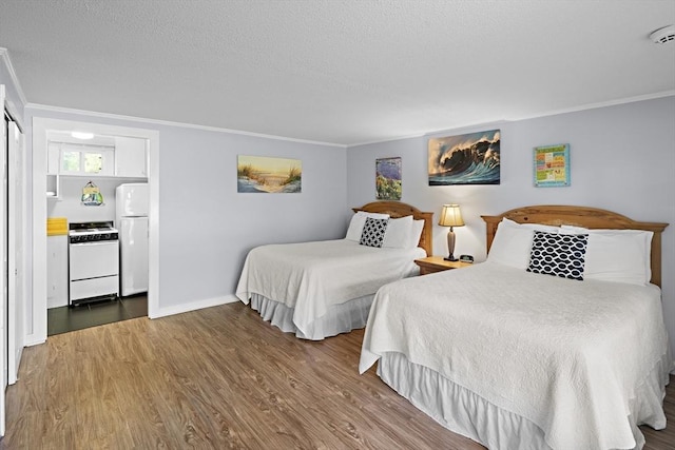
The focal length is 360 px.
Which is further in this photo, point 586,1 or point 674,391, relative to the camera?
point 674,391

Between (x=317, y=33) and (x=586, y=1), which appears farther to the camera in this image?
(x=317, y=33)

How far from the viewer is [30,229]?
11.1ft

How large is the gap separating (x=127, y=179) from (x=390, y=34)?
483 cm

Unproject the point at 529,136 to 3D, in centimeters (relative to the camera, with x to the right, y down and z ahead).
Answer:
(201, -93, 378)

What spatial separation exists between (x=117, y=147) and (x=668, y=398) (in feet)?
19.6

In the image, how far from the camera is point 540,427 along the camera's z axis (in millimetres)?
1757

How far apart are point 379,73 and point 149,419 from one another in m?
2.72

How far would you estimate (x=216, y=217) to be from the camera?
15.0 ft

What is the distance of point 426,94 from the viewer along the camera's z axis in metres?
3.01

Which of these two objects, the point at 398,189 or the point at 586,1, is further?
the point at 398,189

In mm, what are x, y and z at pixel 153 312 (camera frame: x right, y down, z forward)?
(-2091, 995, 4109)

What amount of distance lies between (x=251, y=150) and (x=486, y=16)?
3.62m

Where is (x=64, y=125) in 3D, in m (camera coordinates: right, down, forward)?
(-2.65, -0.96, 3.51)

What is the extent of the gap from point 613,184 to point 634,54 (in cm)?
144

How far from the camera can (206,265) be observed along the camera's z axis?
4.51 metres

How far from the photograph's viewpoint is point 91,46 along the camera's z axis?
2.09 metres

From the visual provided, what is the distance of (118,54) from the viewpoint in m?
2.19

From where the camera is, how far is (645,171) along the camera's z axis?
3.06 m

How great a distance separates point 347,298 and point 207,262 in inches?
75.6

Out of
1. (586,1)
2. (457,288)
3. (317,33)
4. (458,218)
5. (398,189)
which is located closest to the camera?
(586,1)

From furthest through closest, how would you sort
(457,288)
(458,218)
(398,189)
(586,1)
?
(398,189) → (458,218) → (457,288) → (586,1)

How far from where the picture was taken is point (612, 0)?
157 centimetres
